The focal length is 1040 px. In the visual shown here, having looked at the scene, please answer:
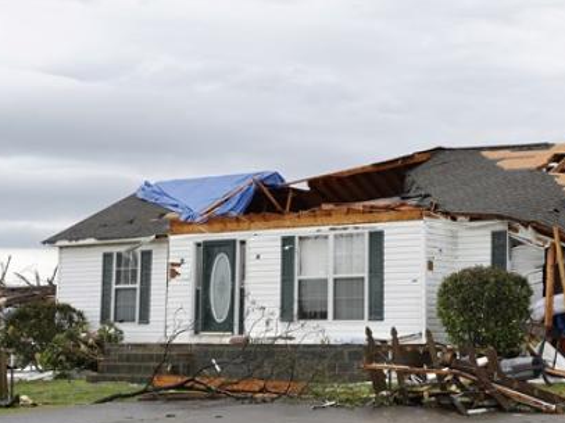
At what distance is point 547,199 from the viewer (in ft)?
65.4

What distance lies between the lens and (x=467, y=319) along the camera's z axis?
17243 mm

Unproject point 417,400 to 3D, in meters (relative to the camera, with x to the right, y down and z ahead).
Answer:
(1.73, 2.43, 13.39)

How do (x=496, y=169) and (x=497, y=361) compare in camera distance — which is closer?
(x=497, y=361)

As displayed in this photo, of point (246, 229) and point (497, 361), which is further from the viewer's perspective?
point (246, 229)

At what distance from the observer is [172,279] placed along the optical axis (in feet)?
73.9

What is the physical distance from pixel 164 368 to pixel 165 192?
586 centimetres

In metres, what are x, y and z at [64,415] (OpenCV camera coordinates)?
(-2.79, 2.62, 13.89)

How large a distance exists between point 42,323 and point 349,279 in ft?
24.7

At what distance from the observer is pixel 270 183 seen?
23.2 meters

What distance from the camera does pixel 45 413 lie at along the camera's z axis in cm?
1419

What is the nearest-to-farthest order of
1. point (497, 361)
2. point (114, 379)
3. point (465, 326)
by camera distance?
point (497, 361) < point (465, 326) < point (114, 379)

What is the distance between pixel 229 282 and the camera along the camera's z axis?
71.2 ft

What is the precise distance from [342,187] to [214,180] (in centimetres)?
292

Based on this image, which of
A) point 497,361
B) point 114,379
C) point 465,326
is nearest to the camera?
point 497,361

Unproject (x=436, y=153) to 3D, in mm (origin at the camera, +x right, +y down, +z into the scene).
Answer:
(3514, -1326, 23496)

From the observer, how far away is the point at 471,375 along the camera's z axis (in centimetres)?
1263

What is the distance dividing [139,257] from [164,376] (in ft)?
22.0

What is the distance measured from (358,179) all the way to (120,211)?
688cm

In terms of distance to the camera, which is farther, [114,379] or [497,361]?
[114,379]

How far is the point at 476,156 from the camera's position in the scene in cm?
2292

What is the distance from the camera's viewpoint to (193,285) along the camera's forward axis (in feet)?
72.6

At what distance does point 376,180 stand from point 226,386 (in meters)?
8.21
